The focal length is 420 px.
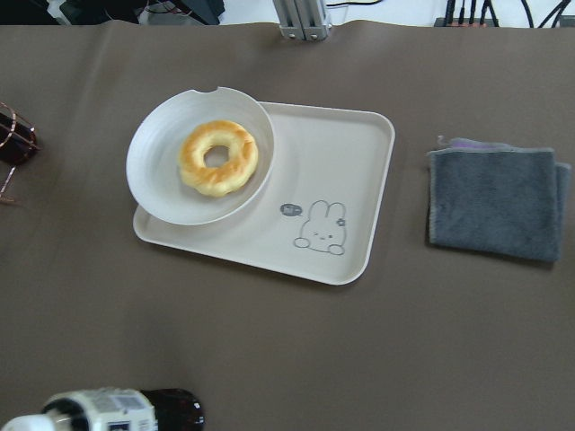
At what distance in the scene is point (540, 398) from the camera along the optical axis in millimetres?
370

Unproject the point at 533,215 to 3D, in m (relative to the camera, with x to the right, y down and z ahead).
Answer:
(0.248, 0.001, 0.421)

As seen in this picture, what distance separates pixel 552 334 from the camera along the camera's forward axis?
386mm

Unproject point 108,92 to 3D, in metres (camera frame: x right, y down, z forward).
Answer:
(-0.287, -0.194, 0.660)

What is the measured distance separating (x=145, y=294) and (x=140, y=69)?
366 mm

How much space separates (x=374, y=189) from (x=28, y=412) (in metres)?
0.488

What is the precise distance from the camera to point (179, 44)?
658 mm

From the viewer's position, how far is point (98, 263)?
545mm

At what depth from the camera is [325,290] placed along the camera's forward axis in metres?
0.456

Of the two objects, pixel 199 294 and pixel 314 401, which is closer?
pixel 314 401

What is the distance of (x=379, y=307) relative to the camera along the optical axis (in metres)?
0.435

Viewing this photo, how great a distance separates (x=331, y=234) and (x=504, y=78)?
279 mm

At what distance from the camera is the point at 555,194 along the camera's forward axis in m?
0.423

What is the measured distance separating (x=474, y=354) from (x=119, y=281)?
417 millimetres

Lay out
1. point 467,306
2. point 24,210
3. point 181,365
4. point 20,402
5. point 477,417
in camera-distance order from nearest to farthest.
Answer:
point 477,417, point 467,306, point 181,365, point 20,402, point 24,210

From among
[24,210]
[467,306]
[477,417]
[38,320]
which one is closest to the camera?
[477,417]

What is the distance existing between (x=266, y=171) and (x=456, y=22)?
39.0 centimetres

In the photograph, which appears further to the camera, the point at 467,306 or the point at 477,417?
the point at 467,306

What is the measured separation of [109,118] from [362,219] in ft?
1.391

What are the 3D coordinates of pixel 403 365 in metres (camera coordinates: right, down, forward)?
(0.113, 0.149, 0.409)

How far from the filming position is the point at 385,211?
47.1 cm

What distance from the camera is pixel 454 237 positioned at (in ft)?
1.410

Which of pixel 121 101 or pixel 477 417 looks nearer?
pixel 477 417
